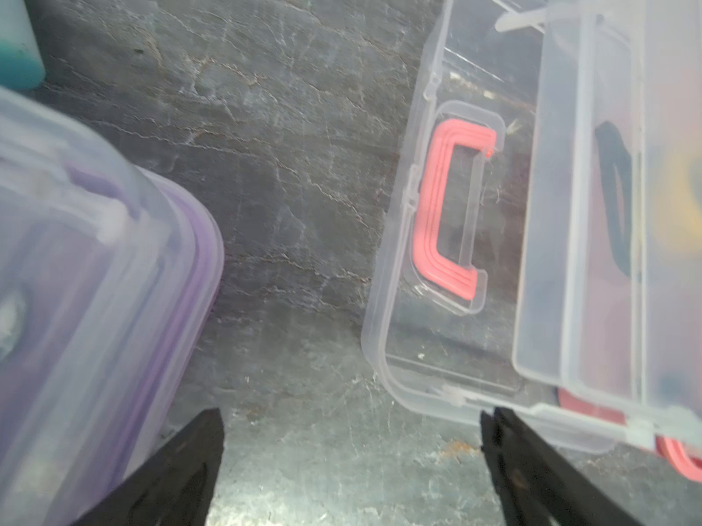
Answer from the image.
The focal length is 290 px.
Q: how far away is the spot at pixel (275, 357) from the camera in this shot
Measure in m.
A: The depth is 0.174 metres.
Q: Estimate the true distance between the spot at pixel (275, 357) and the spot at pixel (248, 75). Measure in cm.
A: Approximately 17.3 centimetres.
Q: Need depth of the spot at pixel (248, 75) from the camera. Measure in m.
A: 0.196 metres.
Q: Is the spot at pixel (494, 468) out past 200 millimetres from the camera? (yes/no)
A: no
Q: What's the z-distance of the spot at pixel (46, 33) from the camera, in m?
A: I'd estimate 0.163 metres.
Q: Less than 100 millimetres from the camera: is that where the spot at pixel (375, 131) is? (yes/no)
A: no
